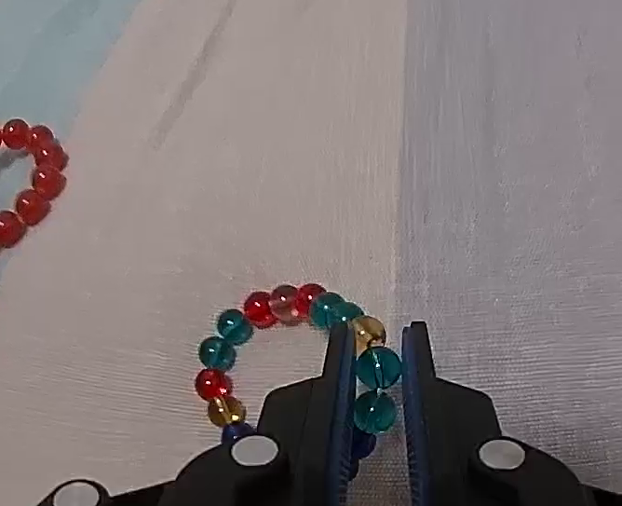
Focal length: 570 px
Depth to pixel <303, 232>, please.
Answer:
About 7.3 inches from the camera.
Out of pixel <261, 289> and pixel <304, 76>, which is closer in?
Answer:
I'd say pixel <261, 289>.
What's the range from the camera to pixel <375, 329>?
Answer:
Maybe 6.3 inches.
